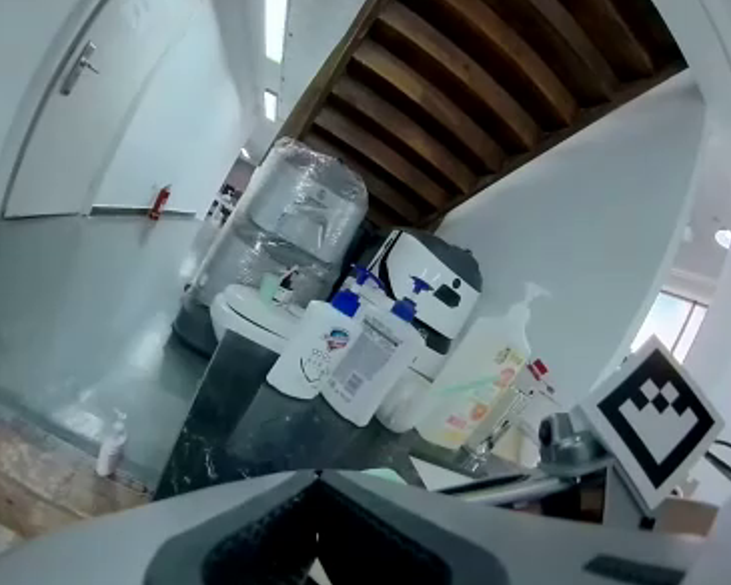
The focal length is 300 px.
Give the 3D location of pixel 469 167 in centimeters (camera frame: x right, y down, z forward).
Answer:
(75.1, -89.5, 210.4)

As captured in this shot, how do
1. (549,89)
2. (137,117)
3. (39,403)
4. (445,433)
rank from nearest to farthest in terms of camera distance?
(445,433)
(39,403)
(549,89)
(137,117)

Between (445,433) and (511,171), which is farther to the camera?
(511,171)

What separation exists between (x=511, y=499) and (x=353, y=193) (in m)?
1.378

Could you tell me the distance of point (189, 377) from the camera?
106.4cm

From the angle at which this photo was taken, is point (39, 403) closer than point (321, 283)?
Yes

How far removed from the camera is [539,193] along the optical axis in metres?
1.752

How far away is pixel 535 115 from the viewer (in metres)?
1.626

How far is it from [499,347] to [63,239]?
2300 millimetres

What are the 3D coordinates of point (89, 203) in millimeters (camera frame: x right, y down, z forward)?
(-2152, -790, 1798)

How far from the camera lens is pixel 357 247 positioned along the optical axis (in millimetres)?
2067

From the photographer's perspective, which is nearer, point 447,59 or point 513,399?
point 513,399

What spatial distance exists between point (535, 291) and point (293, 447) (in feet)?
1.479

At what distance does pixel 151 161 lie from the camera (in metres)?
2.441

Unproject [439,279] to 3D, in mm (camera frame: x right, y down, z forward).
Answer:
(360, -66, 1480)

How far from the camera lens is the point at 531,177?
1874mm

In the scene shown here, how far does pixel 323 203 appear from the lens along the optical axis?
132.1cm

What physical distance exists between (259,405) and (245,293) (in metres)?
0.847

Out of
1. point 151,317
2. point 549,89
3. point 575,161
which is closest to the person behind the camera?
point 151,317

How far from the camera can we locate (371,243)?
1.907 metres

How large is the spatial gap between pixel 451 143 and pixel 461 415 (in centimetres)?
196.1

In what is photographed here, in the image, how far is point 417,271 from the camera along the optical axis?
1.488 meters

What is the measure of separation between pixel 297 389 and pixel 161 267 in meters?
2.139
